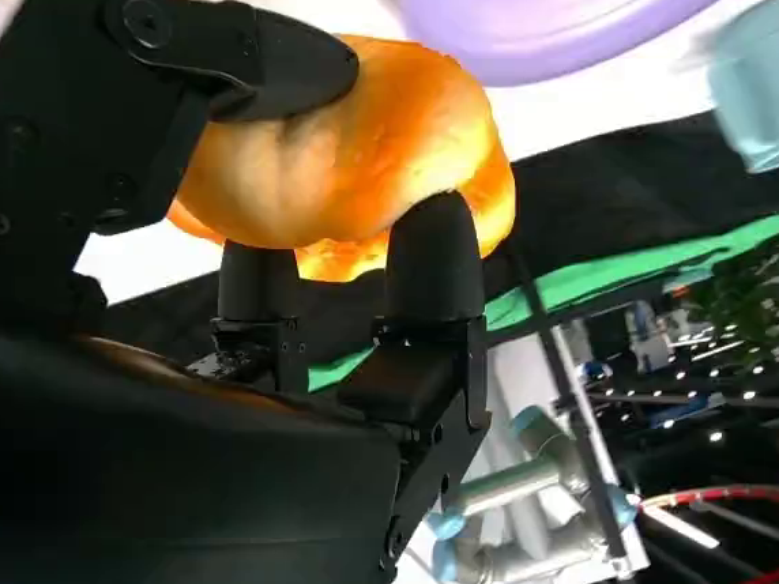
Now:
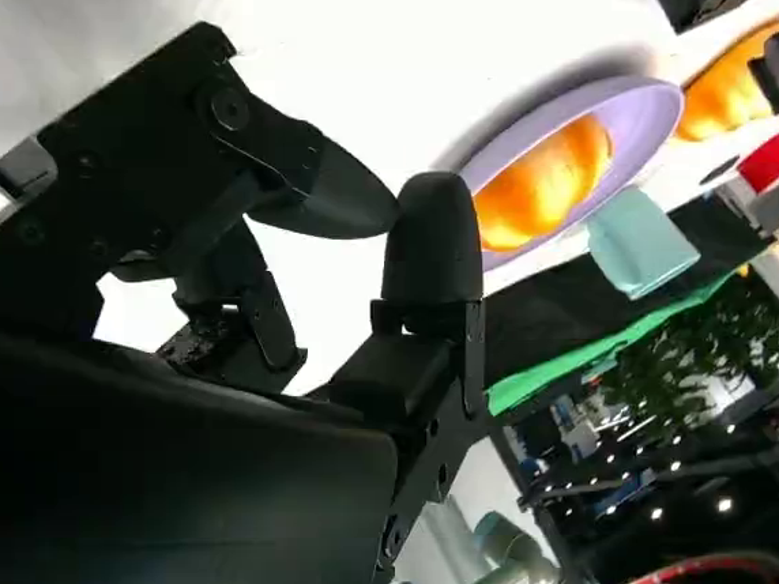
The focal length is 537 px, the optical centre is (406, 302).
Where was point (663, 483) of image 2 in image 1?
[732, 409]
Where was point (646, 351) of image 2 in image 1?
[747, 272]
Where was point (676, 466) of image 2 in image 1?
[749, 395]
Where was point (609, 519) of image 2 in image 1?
[664, 432]
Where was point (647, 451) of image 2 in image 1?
[722, 375]
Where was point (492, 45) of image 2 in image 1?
out of view
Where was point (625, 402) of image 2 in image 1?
[711, 322]
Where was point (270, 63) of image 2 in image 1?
out of view
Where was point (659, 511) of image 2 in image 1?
[720, 434]
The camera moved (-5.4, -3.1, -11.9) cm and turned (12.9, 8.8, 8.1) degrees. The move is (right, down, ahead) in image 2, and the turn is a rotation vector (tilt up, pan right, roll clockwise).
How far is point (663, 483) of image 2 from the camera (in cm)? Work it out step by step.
In image 1: (732, 409)
Lens distortion: small
Corrected for the turn = (732, 409) rotated by (-12.9, -8.8, -8.1) degrees = (663, 486)
Shift in y = 486 − 483 = 3 px, too small to triangulate
Estimated depth ≈ 464.9 cm
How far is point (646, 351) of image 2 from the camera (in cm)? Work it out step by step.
In image 1: (747, 272)
Lens distortion: small
Corrected for the turn = (747, 272) rotated by (-12.9, -8.8, -8.1) degrees = (643, 352)
Shift in x = 643 − 646 = -3 px, too small to triangulate
Estimated depth ≈ 431.7 cm
